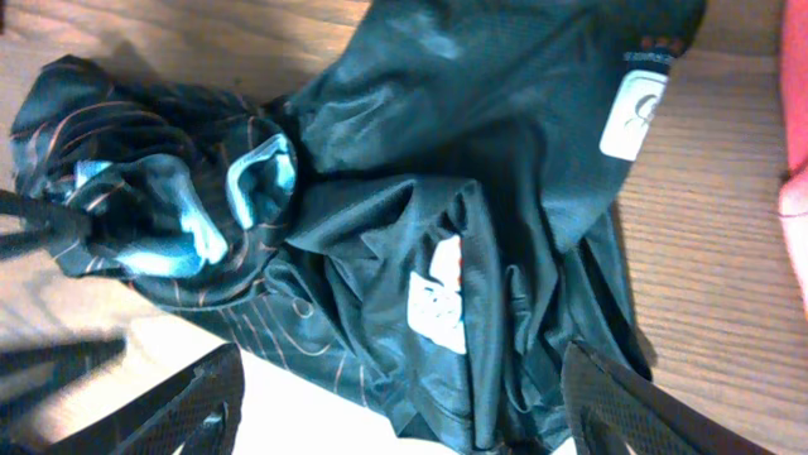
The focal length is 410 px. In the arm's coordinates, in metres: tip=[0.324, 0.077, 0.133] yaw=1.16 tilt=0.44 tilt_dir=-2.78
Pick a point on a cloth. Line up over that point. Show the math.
Cloth: pixel (413, 277)
Going straight down, the gripper lands at: (470, 276)
Gap right in the image ≈ -0.028 m
Gap up in the image ≈ -0.003 m
Image right, in the arm's axes = (cos(yaw), sin(yaw)) = (cos(1.16), sin(1.16)) = (0.399, 0.917)
Image up, in the arm's axes = (-sin(yaw), cos(yaw)) = (-0.917, 0.399)
Move = gap right × image right + gap up × image up = -0.028 × (0.399, 0.917) + (-0.003) × (-0.917, 0.399) = (-0.008, -0.027) m
Target = tip + move = (0.324, 0.077) + (-0.008, -0.027) = (0.316, 0.050) m
Length of the move = √((-0.008)² + (-0.027)²) = 0.028 m
Lined up before the move (within 0.02 m)? 0.028 ≥ 0.02, so no
